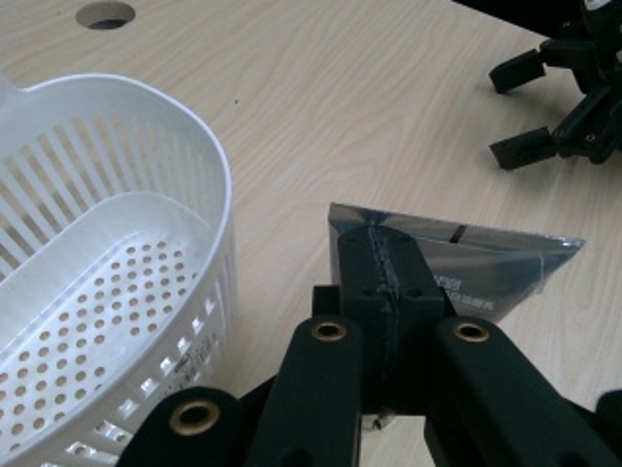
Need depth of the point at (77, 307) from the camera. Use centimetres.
23.0 cm
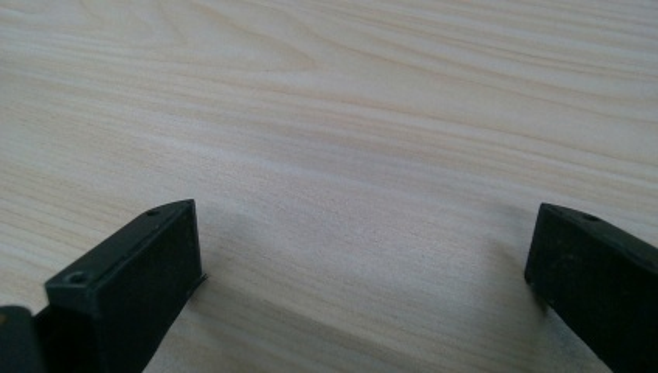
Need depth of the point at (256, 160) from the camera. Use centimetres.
11.6 cm
